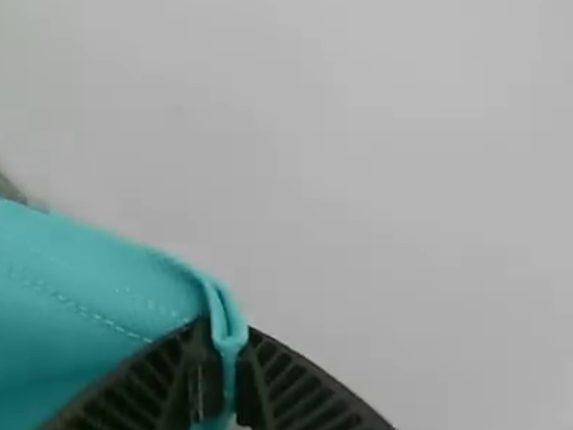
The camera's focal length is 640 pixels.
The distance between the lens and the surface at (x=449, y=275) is 49.3 cm.
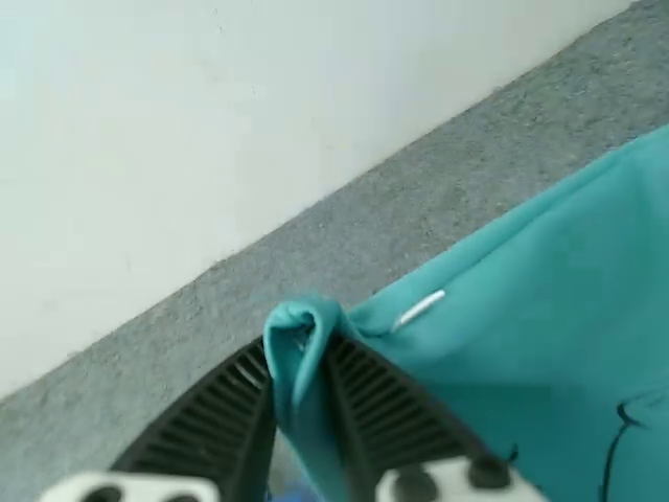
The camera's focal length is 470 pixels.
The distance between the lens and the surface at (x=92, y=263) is 45.0 cm.
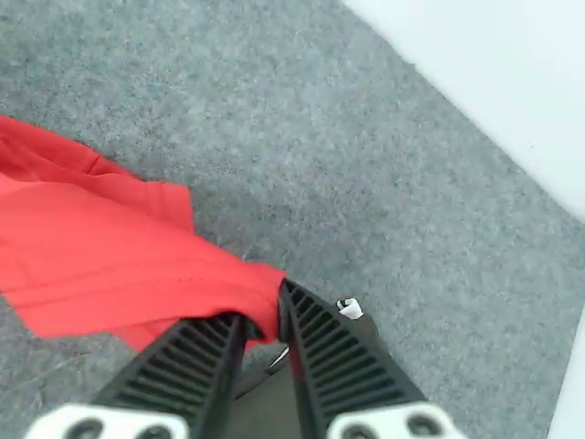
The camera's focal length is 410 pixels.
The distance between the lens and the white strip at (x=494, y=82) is 40.1 cm.
